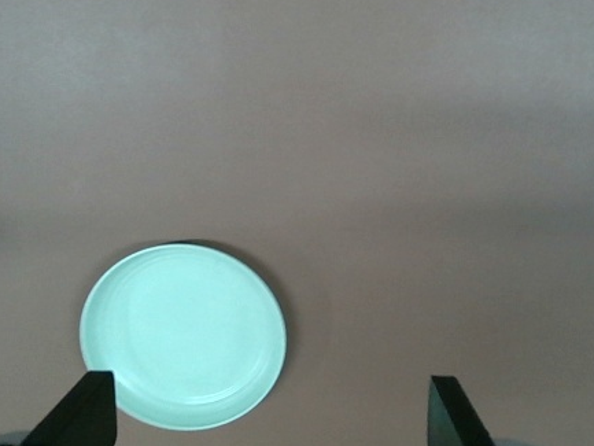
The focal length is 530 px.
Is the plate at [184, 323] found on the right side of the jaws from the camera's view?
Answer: Nope.
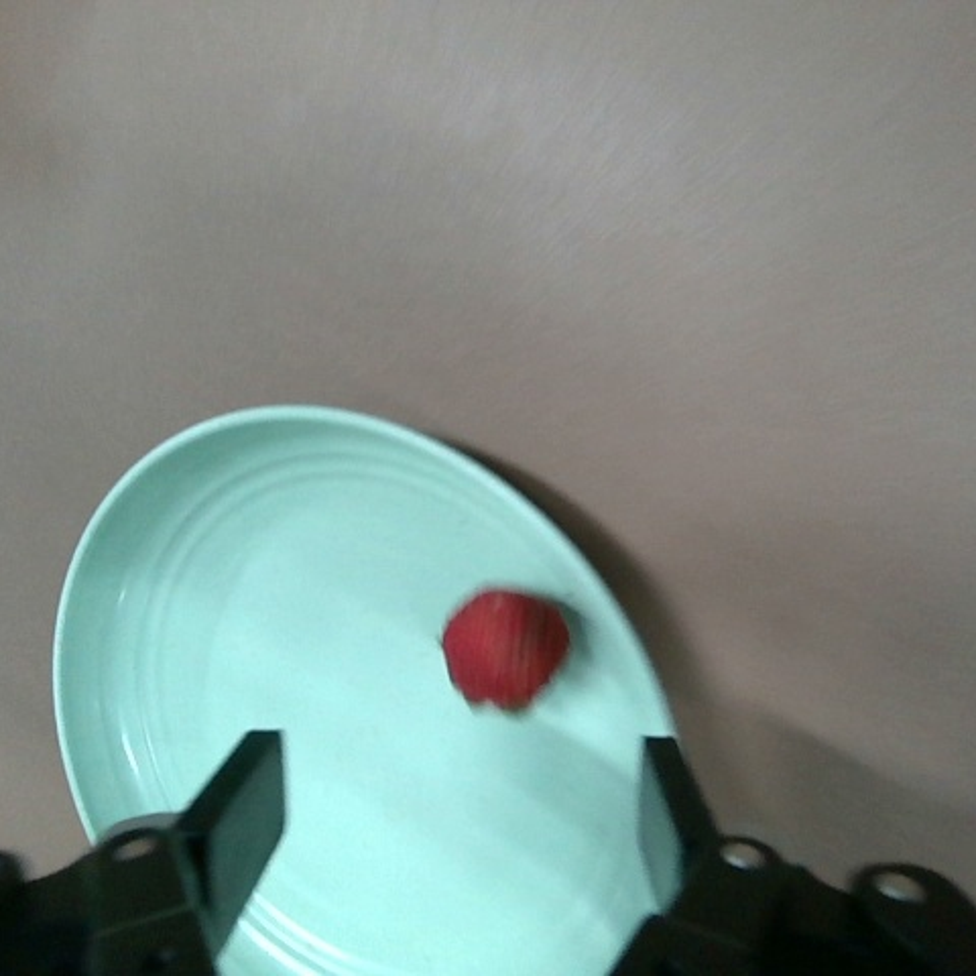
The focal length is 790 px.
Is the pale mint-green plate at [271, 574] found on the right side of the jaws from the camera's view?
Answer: Nope.
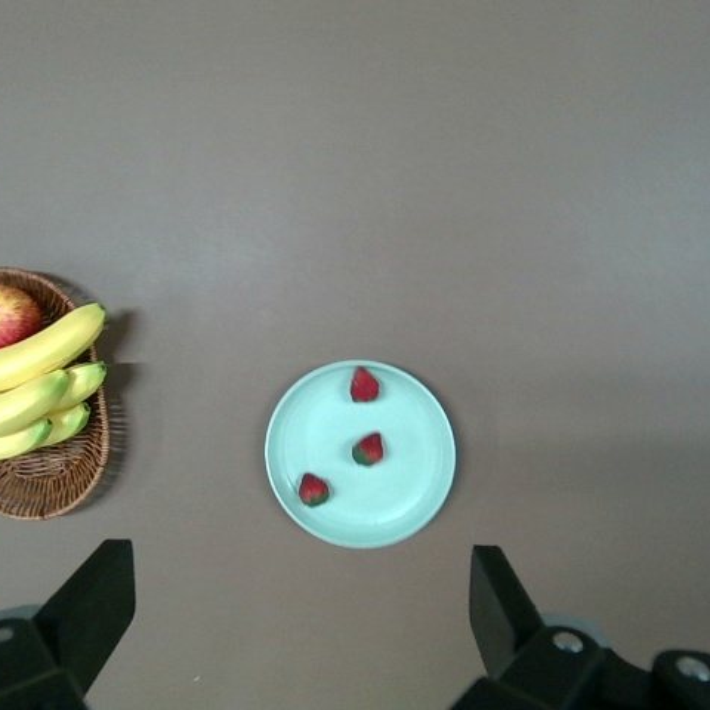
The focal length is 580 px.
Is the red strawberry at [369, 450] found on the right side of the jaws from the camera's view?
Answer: Yep.
